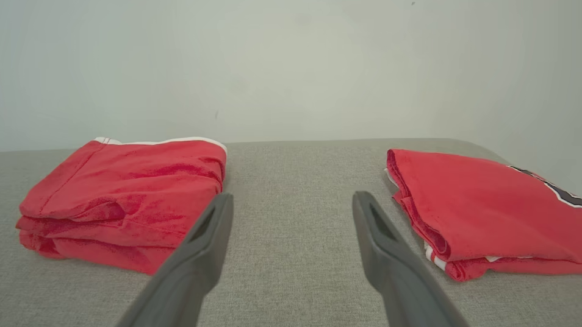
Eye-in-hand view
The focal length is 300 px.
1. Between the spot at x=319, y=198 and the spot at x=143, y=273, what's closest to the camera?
the spot at x=143, y=273
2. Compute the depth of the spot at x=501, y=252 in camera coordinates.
21.8 centimetres
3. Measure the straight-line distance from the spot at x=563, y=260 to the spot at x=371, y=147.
28.0 centimetres
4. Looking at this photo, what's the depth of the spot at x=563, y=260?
23.2 centimetres
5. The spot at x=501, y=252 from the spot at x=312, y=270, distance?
14.9 centimetres
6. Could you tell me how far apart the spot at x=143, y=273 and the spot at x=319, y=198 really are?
18.1 centimetres
